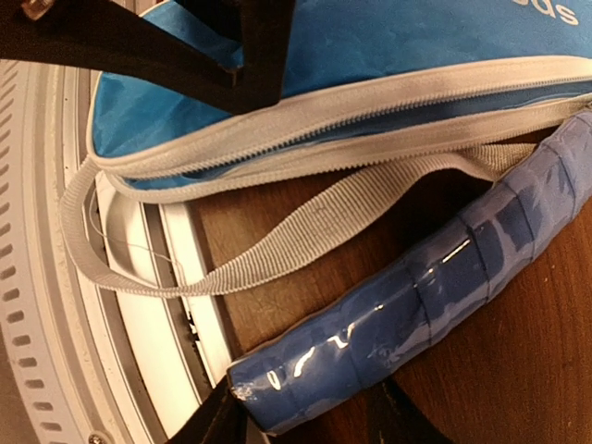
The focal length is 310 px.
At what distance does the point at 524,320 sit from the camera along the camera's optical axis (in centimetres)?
9.1

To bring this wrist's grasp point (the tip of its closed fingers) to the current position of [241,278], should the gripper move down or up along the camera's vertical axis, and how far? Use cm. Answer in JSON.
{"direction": "up", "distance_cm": 3.6}

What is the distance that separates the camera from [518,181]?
74mm

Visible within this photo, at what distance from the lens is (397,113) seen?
86 millimetres

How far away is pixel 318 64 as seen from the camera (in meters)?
0.091

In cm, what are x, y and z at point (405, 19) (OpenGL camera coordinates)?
(3.8, 7.2, -9.2)

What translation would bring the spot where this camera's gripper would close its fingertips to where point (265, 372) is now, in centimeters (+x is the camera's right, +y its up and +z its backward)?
(-1.1, 1.5, 1.7)

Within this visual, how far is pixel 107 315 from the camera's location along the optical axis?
10.2 centimetres

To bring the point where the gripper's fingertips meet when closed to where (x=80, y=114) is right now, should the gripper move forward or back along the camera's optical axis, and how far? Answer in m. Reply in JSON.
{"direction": "forward", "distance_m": 0.023}

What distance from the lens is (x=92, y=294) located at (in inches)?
4.05

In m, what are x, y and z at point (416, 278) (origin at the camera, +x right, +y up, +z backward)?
(0.029, -0.015, -0.074)

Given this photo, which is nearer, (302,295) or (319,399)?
(319,399)

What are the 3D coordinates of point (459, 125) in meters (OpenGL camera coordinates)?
(0.050, 0.030, -0.087)

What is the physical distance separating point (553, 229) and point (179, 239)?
0.122 m

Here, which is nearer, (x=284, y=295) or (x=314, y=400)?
(x=314, y=400)

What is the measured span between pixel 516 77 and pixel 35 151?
208mm

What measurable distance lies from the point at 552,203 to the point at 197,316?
4.68 inches

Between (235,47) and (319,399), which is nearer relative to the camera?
(319,399)

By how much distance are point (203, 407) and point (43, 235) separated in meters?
0.105

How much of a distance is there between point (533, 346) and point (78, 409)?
189 millimetres

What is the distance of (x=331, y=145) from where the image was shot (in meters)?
0.087

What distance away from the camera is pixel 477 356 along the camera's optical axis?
3.60 inches

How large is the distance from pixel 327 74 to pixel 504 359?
116 millimetres

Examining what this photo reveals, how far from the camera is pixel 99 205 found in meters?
0.108

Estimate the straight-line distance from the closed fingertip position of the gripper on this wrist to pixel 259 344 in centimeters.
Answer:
2.1
